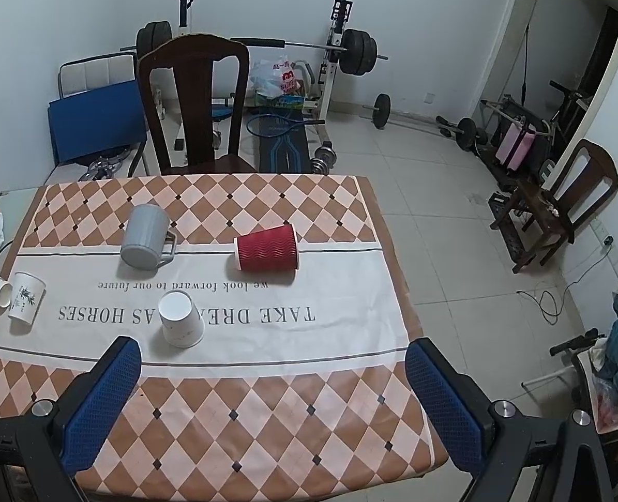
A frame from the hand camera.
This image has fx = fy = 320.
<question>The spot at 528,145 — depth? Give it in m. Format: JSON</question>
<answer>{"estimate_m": 2.16}</answer>
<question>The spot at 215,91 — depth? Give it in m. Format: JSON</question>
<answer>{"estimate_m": 2.25}</answer>
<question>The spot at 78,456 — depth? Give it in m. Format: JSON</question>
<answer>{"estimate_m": 0.06}</answer>
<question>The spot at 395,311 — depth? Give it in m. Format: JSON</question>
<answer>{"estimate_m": 0.62}</answer>
